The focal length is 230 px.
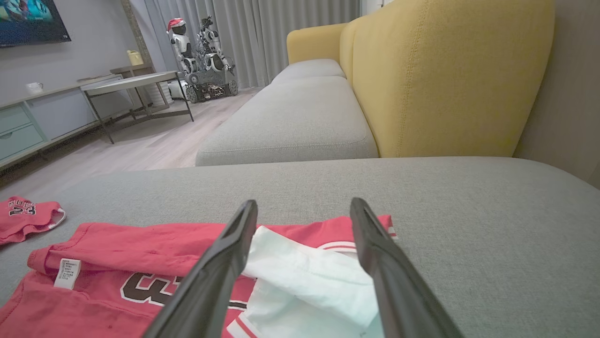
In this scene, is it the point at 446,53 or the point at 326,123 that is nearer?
the point at 446,53

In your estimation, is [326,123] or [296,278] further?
[326,123]

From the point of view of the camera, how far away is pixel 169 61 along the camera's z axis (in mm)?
3614

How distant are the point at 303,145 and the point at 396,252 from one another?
0.596 meters

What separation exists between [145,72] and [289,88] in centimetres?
257.8

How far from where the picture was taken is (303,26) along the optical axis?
10.733ft

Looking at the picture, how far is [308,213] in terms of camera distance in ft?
1.040

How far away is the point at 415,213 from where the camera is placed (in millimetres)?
299

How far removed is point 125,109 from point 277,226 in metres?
3.045

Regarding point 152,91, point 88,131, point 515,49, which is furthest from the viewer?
point 152,91

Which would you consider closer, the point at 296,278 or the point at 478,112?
the point at 296,278

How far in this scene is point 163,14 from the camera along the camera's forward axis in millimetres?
3289

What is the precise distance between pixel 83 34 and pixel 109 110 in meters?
0.911

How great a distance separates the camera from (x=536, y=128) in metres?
0.497

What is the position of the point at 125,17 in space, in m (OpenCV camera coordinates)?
(-2.229, -2.186, 2.831)

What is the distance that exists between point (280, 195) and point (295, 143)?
1.066 feet

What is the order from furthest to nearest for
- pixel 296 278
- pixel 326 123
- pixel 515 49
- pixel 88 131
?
1. pixel 88 131
2. pixel 326 123
3. pixel 515 49
4. pixel 296 278

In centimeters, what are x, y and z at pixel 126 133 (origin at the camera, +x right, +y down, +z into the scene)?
(-170.7, -53.2, 223.4)

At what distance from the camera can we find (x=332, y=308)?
0.594 ft

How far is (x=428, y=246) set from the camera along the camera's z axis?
0.253m

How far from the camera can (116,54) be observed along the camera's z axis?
2732mm

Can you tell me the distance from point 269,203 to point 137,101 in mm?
3126

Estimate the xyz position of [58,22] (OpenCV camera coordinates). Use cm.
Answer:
(-227.1, -155.4, 200.8)
